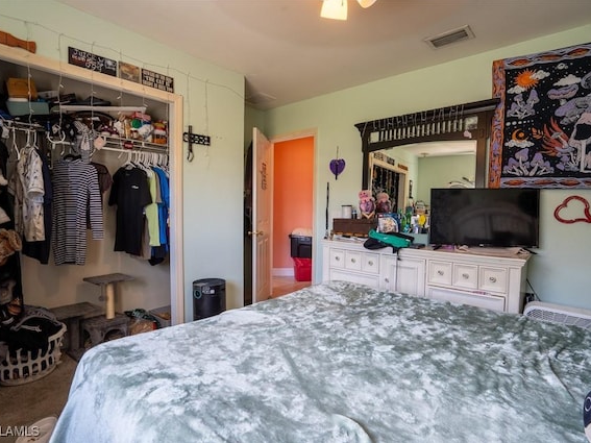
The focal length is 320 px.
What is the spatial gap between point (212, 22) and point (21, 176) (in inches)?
69.9

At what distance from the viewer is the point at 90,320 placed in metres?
2.72

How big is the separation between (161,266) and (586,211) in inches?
150

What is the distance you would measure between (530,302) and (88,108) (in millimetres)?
3825

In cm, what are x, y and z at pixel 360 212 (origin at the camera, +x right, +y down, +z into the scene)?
(69, -10, 334)

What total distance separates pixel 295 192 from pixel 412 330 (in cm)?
424

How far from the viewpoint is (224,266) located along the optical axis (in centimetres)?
312

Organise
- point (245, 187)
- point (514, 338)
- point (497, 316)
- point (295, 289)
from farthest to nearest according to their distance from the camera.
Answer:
point (295, 289)
point (245, 187)
point (497, 316)
point (514, 338)

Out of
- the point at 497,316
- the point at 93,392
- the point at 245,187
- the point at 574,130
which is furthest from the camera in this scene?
the point at 245,187

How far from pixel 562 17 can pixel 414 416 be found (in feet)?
8.98

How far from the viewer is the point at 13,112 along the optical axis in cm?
230

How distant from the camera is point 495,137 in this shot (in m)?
2.56

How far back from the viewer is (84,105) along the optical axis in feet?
8.83

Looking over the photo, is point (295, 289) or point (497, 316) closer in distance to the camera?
point (497, 316)

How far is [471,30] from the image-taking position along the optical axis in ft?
7.51

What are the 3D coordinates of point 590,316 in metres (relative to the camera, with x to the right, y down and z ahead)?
(1.91, 0.61, 2.01)

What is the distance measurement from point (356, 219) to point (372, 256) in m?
0.53

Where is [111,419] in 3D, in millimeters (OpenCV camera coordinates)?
(-487, 523, 844)

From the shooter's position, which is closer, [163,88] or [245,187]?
[163,88]

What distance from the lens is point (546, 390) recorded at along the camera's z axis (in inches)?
35.0

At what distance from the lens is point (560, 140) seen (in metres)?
2.29

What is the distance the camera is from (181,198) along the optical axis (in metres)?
2.77

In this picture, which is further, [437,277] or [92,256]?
[92,256]
